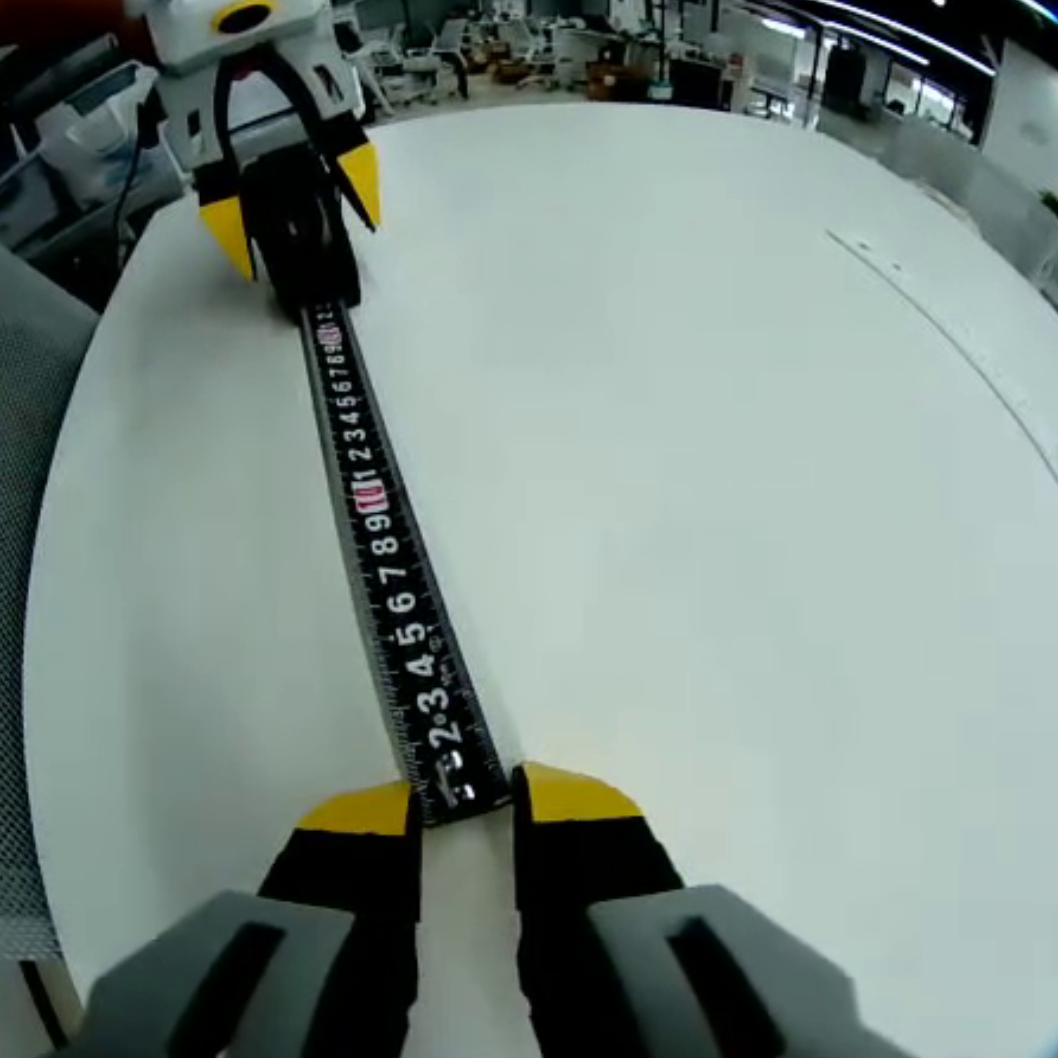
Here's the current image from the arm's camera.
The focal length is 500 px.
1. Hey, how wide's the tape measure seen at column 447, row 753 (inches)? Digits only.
1.0
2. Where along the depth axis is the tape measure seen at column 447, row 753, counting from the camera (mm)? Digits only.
120
